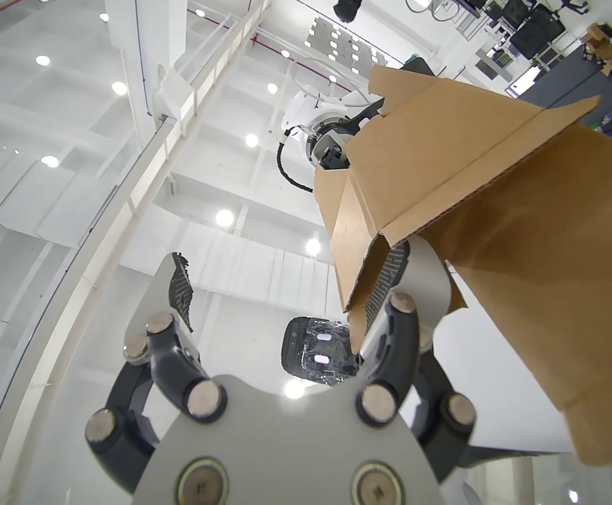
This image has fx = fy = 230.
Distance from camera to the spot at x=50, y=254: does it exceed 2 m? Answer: yes
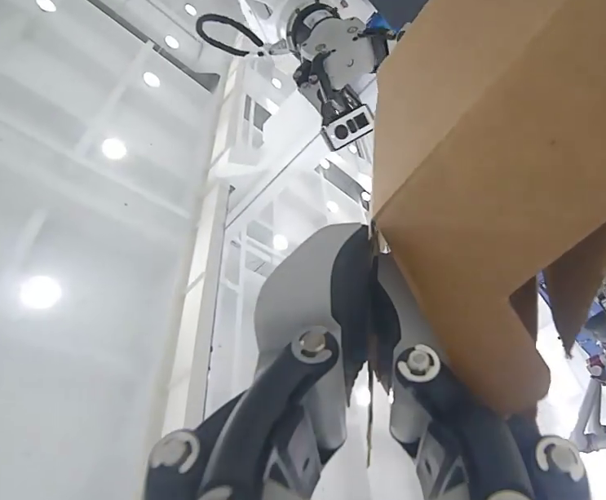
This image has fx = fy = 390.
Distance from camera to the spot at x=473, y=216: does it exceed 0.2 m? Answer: no
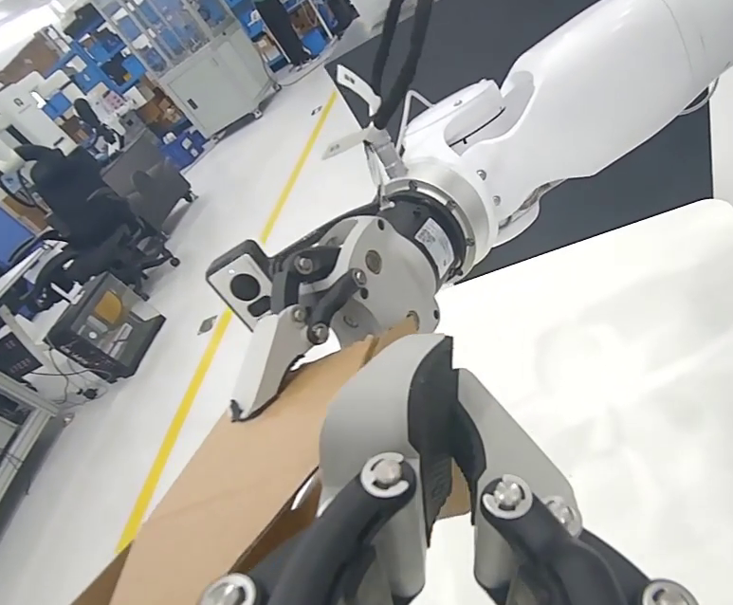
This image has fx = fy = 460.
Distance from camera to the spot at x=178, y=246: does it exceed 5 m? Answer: no
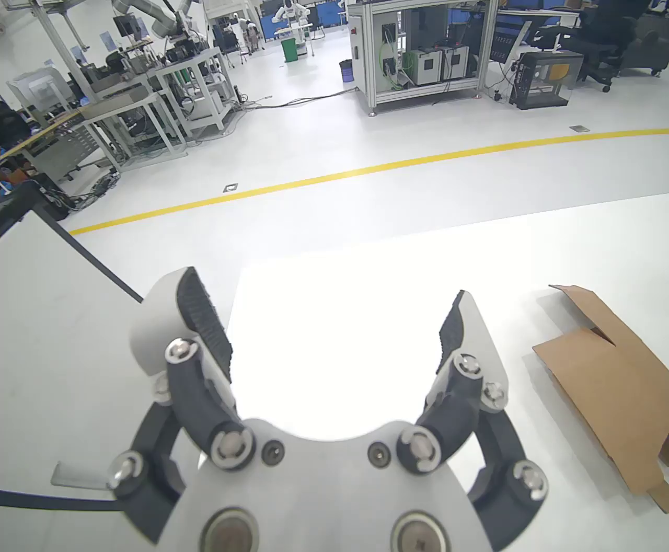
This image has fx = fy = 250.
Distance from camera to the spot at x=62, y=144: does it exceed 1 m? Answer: yes
